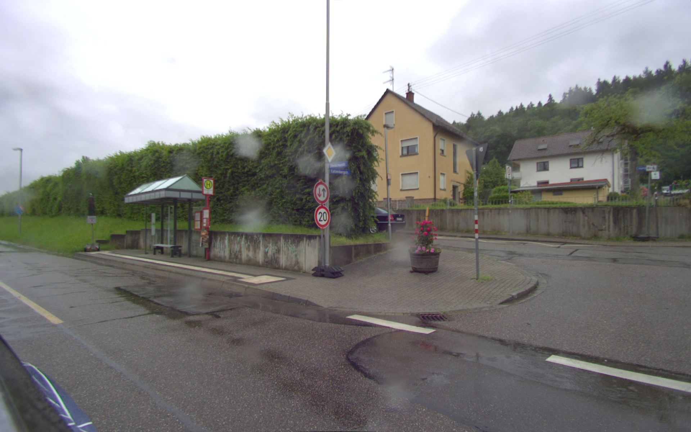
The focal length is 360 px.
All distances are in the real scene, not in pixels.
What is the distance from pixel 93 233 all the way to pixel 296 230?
1612 cm

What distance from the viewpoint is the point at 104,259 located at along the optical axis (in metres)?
14.9

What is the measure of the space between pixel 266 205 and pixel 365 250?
5404 mm

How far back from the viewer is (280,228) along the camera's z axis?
13.0 m

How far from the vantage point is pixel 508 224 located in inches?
662

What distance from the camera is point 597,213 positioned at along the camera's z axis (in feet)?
47.8

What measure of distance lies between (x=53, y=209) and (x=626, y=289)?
45.3 m

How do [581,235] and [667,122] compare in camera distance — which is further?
[667,122]

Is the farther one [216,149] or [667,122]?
[667,122]

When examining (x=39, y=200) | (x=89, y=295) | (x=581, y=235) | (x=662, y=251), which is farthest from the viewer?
(x=39, y=200)

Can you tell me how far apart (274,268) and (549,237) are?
11.8 metres

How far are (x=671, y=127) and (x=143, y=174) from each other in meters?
29.0

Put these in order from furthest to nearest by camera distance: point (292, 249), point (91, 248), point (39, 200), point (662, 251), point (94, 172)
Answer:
point (39, 200), point (94, 172), point (91, 248), point (662, 251), point (292, 249)

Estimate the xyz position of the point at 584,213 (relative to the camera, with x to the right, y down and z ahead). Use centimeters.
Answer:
(1014, -4, 1491)

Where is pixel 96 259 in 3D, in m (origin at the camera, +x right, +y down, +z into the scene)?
(-10.49, 1.85, 15.43)

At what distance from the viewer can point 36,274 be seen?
1123cm

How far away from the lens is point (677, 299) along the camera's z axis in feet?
19.9

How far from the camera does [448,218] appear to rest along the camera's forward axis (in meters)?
18.7

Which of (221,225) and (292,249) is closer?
(292,249)

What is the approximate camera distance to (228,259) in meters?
12.6

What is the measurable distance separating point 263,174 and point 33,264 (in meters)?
9.30

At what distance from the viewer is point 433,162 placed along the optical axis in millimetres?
27865

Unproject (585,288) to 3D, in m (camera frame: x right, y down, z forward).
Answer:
(4.79, 1.41, 7.02)
